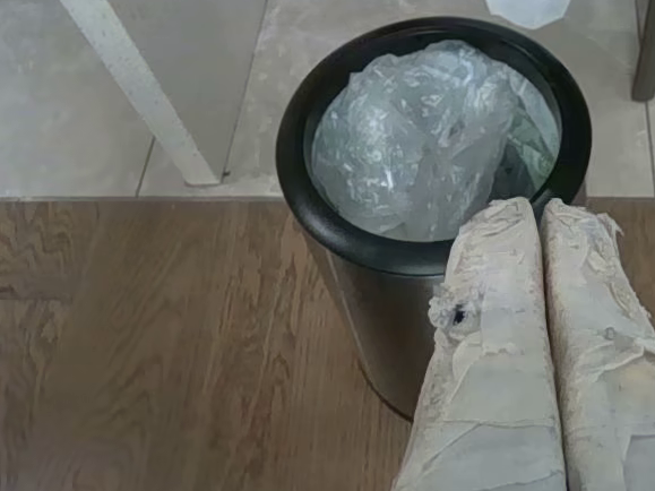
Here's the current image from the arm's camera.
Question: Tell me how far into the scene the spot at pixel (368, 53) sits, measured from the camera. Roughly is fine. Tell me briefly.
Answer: The camera is separated from the spot at pixel (368, 53) by 53 centimeters.

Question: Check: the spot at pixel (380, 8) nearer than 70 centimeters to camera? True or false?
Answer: false

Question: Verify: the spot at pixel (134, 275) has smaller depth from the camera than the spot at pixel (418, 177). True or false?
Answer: false

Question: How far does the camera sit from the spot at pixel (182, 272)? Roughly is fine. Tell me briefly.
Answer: The estimated depth of the spot at pixel (182, 272) from the camera is 87 centimeters.

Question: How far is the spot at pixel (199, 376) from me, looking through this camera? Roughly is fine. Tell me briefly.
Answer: The camera sees the spot at pixel (199, 376) at a depth of 80 centimeters.

